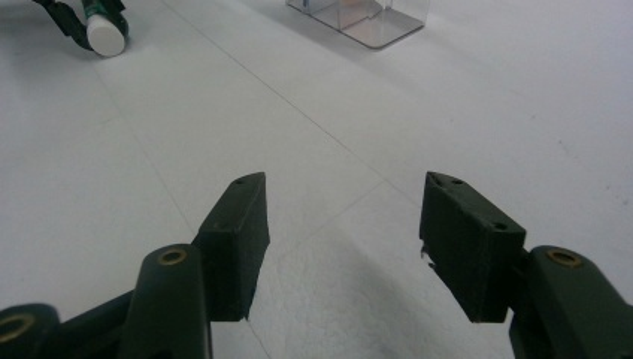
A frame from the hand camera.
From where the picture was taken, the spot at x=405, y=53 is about 0.240 m away.
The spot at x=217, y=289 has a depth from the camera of 0.074 m.
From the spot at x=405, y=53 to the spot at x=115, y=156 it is 0.210 m.
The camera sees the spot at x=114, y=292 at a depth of 0.144 m.
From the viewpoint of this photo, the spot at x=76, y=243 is 0.163 m away.
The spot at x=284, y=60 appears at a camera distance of 0.248 m.
